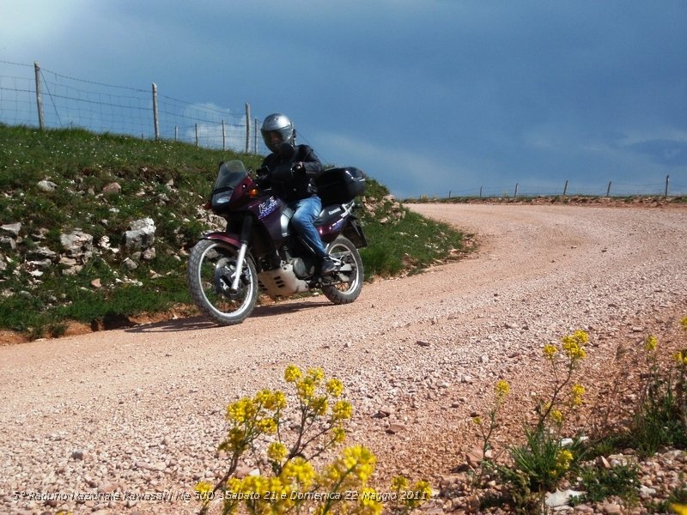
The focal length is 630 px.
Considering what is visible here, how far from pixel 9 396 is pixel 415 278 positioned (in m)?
7.24

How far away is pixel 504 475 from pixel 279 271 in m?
5.19

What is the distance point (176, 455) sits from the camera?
315 centimetres

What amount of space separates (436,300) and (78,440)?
187 inches

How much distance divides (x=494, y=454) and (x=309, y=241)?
5.05m

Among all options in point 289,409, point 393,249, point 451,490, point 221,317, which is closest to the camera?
point 451,490

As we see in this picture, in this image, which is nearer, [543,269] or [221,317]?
[221,317]

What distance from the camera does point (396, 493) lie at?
2.67m

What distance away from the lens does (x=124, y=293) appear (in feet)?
29.0

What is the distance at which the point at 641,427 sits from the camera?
291cm

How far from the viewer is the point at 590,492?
248 centimetres

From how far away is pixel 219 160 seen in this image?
49.5 ft

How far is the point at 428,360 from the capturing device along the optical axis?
4.46 metres

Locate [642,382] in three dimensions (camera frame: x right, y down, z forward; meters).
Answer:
(1.74, 0.73, 3.68)

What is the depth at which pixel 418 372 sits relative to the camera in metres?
4.20

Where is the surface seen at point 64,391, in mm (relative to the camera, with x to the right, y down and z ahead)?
(-2003, 966, 4543)

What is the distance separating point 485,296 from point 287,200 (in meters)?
2.82

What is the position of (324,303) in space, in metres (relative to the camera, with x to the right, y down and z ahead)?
(-0.27, 0.64, 8.80)

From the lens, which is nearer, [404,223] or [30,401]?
[30,401]

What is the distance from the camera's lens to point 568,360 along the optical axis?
4164mm

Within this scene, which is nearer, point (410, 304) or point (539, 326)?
point (539, 326)

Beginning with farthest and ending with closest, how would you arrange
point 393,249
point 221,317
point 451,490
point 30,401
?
point 393,249
point 221,317
point 30,401
point 451,490

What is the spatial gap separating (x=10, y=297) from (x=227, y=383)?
5.04 m
